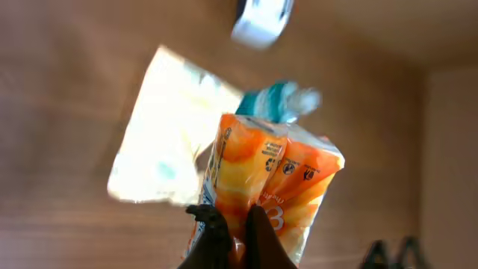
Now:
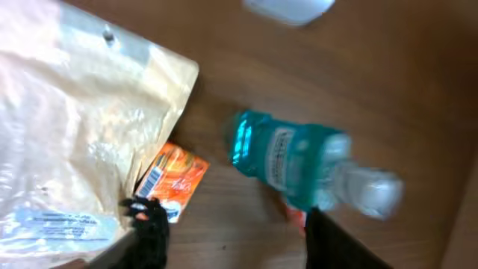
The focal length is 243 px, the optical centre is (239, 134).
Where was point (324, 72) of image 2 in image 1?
[285, 77]
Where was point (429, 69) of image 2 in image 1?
[360, 77]
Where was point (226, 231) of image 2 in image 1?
hidden
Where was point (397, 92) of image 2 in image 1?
[339, 91]
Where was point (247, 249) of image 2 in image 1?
hidden
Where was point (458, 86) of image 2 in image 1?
[387, 89]
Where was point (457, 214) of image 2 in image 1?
[420, 194]
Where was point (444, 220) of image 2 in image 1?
[410, 197]
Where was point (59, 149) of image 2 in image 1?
[145, 106]
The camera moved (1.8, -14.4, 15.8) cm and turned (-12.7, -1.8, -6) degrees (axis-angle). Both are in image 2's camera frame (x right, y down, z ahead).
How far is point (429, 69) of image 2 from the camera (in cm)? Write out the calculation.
Same point in image 1: (360, 77)
Lens distortion: small
Without the rotation = (360, 77) rotated by (12.7, 1.8, 6) degrees = (388, 30)
Parallax in x = 388 - 429 = -41 px
Pixels from centre = 388 - 239 = 149 px
Depth = (focal length * move right - pixels from centre * move ahead) / parallax = (243 * 1.8 - 149 * 15.8) / (-41) = (437.4 - 2354.2) / (-41) = -1916.8 / (-41) = 46.8 cm
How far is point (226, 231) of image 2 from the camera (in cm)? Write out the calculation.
Same point in image 1: hidden, so can't triangulate
Estimated depth ≈ 30.8 cm
